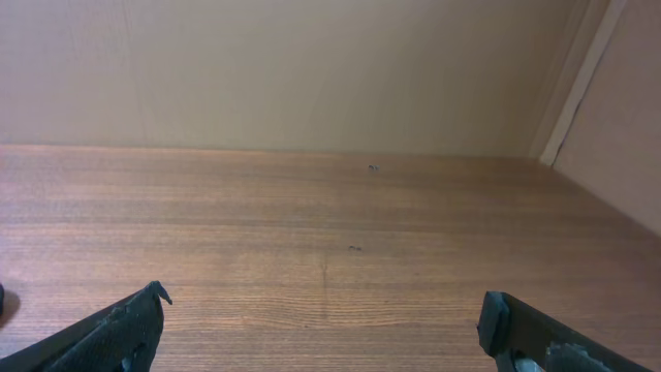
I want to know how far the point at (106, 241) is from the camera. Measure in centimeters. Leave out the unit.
37.0

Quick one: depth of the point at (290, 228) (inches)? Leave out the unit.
16.4

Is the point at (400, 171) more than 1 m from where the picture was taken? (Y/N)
N

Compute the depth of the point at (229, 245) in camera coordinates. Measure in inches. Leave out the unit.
15.0

